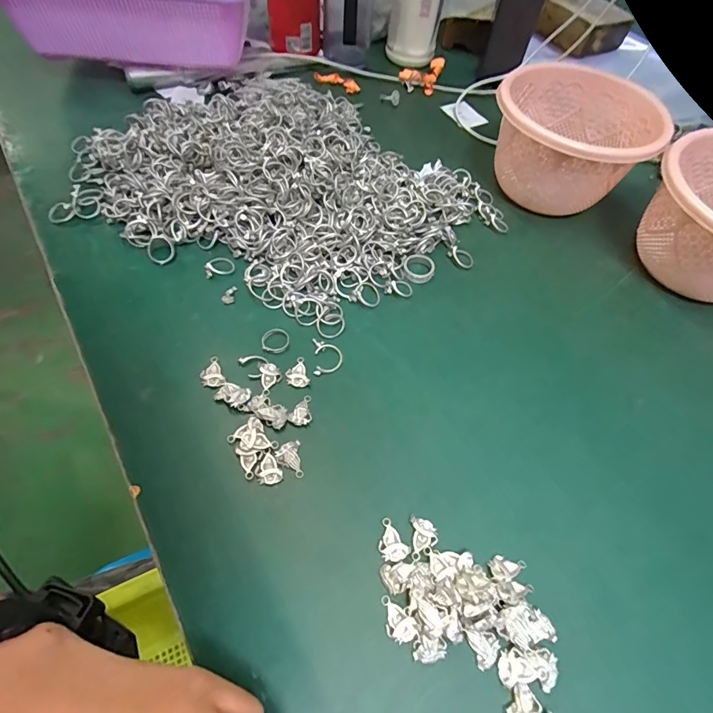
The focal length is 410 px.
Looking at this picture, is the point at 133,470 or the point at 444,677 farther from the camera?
the point at 133,470

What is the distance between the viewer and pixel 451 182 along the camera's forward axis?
0.410 meters

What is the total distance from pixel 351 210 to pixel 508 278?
5.97 inches

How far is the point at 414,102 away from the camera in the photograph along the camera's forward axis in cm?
52.2

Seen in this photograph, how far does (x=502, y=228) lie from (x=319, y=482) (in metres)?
0.298

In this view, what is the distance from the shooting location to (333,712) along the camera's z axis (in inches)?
7.84

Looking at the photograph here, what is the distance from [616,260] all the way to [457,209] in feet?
0.524

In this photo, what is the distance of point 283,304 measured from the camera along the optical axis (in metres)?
0.321

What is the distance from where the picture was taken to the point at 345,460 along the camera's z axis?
263mm

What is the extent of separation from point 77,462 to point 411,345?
100.2 cm

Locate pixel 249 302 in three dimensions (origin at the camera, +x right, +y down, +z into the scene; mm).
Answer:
(-84, -42, 322)

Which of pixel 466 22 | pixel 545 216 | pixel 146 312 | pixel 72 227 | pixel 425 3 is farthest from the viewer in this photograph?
pixel 466 22

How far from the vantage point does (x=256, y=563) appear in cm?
22.9

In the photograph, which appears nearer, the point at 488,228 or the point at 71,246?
the point at 71,246

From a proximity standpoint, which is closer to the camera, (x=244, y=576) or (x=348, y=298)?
(x=244, y=576)

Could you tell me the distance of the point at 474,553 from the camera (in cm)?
23.8

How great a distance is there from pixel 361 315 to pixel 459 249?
11.8cm

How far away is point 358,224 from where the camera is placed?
35.4 cm

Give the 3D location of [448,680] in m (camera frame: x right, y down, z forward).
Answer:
(0.047, 0.165, 0.207)

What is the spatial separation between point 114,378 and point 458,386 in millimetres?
245

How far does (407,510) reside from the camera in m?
0.249

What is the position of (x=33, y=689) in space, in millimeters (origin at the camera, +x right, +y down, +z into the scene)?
(-126, 130, 159)

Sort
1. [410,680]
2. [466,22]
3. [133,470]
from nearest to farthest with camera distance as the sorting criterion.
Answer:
[410,680], [133,470], [466,22]
